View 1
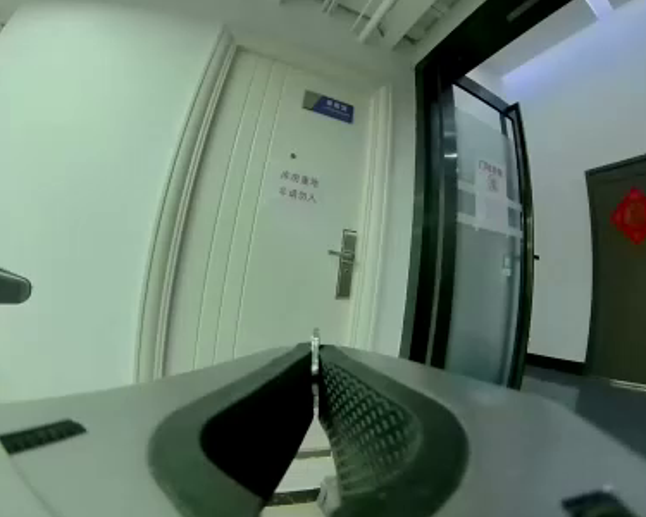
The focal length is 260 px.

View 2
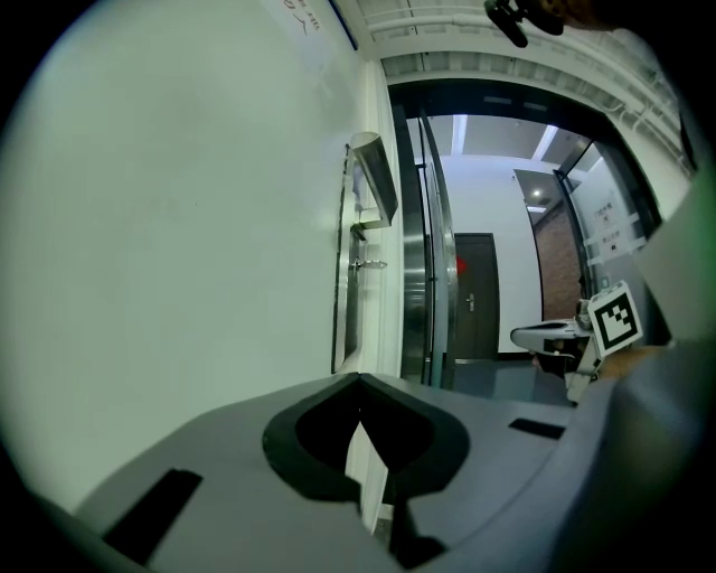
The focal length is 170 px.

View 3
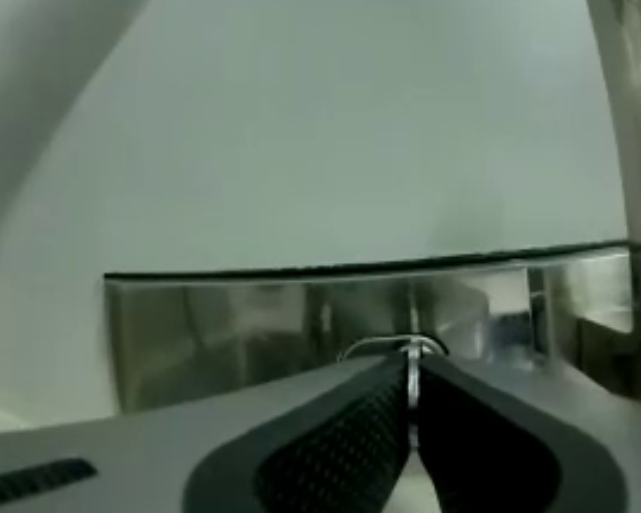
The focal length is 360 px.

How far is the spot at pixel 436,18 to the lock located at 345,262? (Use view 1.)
I'd say 5.8ft.
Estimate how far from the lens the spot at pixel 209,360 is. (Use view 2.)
It's roughly 0.2ft from the lens.
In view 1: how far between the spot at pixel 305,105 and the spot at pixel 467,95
3.6ft
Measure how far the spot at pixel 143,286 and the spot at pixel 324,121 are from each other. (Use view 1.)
Straight line: 3.8ft.
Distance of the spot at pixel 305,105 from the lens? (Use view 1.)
It's roughly 4.0ft from the lens.
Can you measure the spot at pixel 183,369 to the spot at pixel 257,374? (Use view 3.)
Best guess: 0.1ft.
